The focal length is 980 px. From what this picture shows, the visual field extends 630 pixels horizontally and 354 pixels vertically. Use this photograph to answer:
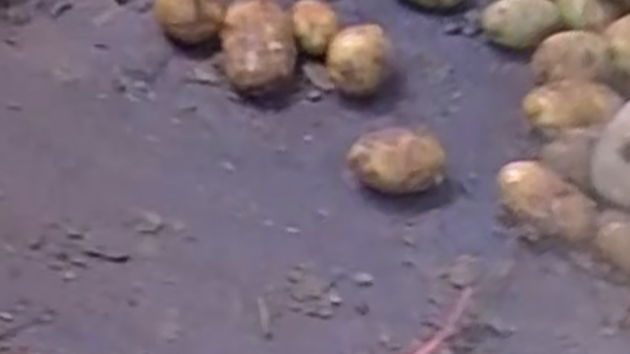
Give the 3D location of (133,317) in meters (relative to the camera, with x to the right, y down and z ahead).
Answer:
(-0.114, 0.089, 0.608)

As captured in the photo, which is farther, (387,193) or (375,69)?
(375,69)

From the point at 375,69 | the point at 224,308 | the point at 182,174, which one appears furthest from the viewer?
the point at 375,69

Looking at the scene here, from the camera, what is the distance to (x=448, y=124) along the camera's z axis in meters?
0.780

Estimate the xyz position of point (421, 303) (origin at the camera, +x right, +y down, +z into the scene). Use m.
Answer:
(0.070, 0.083, 0.644)

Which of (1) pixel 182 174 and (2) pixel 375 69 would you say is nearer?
(1) pixel 182 174

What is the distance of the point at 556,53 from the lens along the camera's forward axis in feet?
2.690

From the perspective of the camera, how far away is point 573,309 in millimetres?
666

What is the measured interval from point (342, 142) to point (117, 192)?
0.172 meters

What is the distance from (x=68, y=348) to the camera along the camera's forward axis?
0.583 meters

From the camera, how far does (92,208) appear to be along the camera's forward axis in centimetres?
65.6

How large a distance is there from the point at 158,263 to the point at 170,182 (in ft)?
0.216

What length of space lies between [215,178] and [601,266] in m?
0.276

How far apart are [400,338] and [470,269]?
0.083 m

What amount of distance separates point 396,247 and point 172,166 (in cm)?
16.8

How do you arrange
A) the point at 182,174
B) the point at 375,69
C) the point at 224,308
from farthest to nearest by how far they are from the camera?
the point at 375,69 > the point at 182,174 > the point at 224,308

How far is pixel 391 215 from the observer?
0.708 meters

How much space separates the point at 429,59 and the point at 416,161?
160mm

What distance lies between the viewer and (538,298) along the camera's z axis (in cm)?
66.8

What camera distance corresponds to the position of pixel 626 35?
83.4cm

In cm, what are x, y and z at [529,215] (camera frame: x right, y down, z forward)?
(15.1, 2.7, 70.0)

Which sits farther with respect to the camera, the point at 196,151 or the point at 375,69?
the point at 375,69

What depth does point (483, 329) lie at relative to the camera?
640 millimetres
